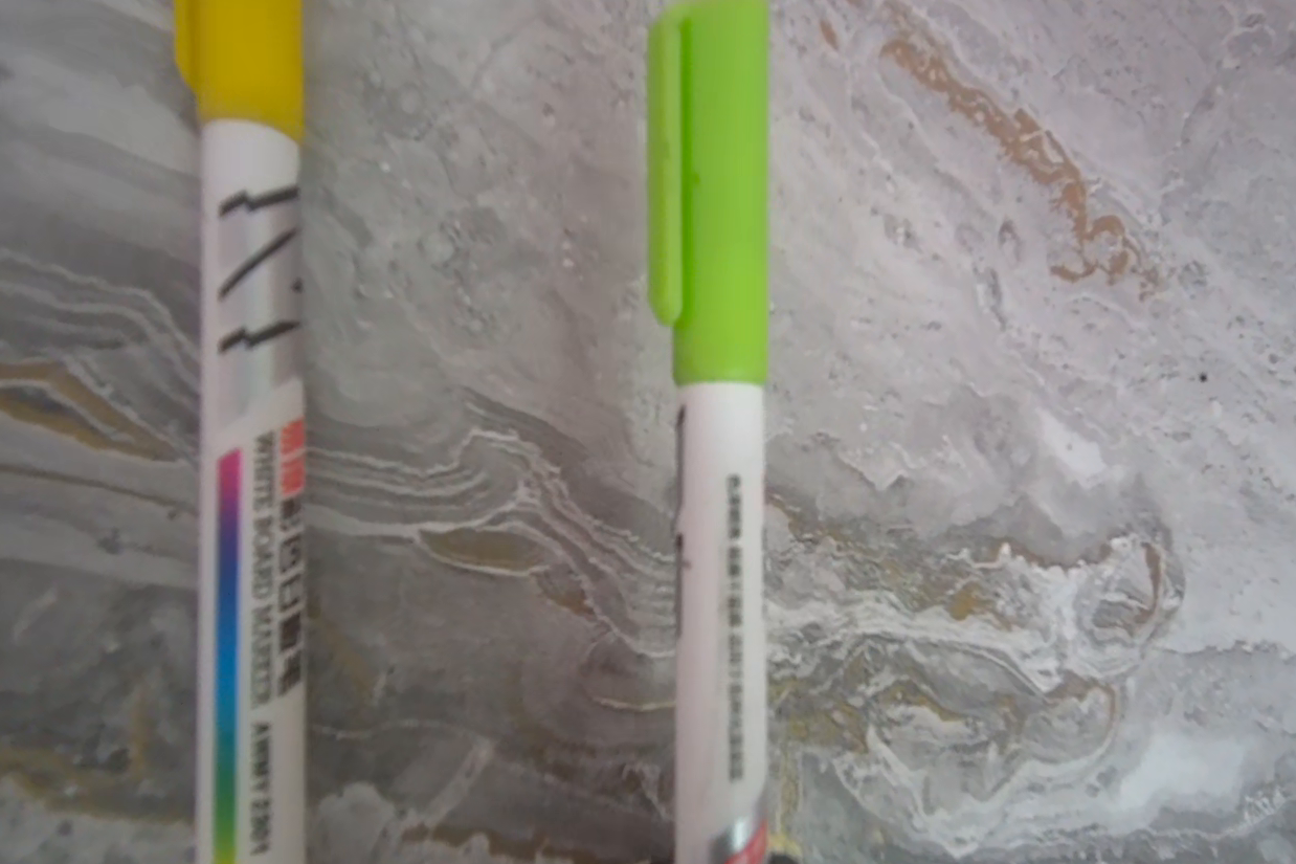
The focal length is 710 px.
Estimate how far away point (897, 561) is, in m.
0.12
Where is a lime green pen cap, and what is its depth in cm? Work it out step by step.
Position in the image: (710, 38)
Opposite edges: (648, 186), (767, 186)
Size in pixels = 767 - 648 = 119 px
Actual size ≈ 1.3 cm
Depth = focal length * actual size / size in pixels = 710 * 1.3 / 119 = 7.8 cm
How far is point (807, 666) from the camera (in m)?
0.11
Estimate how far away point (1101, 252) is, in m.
0.14
